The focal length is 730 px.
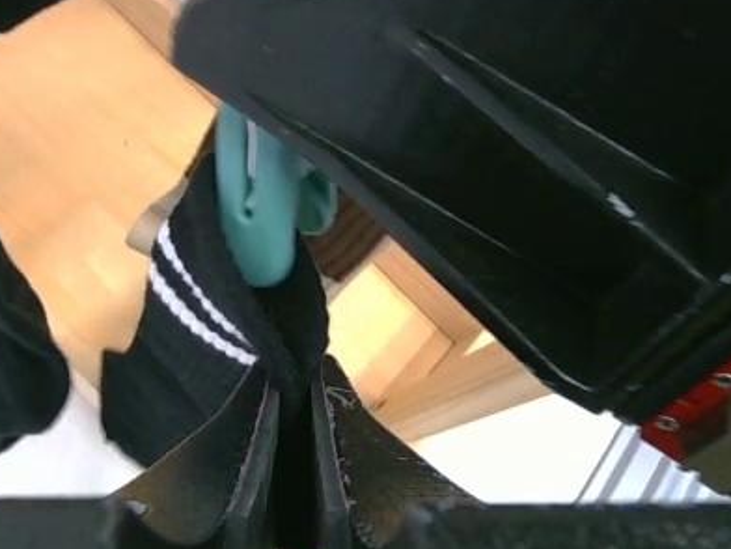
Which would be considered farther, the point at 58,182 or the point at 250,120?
the point at 58,182

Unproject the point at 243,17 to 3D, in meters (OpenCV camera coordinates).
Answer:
(-0.017, -0.036, 0.103)

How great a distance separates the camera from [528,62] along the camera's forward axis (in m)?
0.092

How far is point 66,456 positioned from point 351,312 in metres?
0.223

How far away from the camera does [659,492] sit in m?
0.603

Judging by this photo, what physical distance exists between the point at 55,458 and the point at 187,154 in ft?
0.786

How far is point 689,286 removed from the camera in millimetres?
89

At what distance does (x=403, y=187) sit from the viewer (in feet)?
0.359

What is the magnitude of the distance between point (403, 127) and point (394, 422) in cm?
34.9

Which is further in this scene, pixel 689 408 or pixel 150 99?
pixel 150 99

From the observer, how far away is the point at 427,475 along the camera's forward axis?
8.6 cm

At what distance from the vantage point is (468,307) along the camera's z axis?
0.346 ft

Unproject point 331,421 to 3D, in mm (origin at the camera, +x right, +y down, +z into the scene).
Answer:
(-5, 21, 104)

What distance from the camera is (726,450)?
94mm

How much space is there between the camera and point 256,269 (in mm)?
134

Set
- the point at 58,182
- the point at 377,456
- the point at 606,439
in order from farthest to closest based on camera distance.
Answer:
the point at 606,439, the point at 58,182, the point at 377,456

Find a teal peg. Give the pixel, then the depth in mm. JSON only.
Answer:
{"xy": [260, 189], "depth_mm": 128}

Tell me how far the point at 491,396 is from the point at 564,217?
25.1 cm
